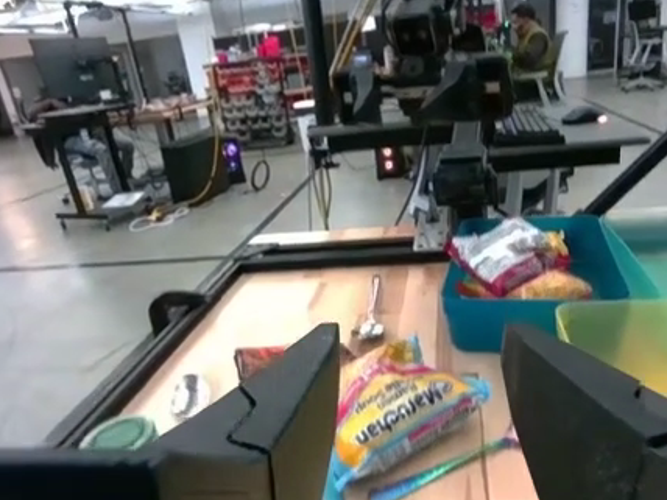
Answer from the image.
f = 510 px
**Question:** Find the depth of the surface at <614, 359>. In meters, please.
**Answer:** About 0.472m.

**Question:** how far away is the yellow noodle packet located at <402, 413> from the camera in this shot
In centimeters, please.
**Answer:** About 39.4cm.

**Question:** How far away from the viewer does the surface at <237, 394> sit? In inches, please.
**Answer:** About 2.9in.

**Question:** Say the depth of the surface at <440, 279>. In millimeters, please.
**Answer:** About 708mm.

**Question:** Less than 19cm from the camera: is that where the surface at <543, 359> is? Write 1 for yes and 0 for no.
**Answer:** 1

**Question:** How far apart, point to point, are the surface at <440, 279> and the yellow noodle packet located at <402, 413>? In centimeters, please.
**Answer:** About 34.0cm.

